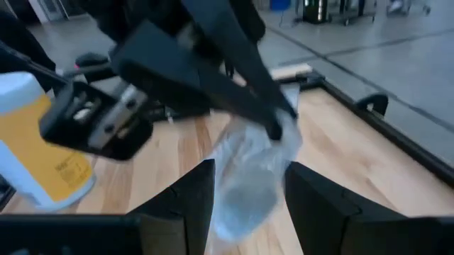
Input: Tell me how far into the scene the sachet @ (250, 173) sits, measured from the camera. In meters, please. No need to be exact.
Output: It's about 0.11 m away.
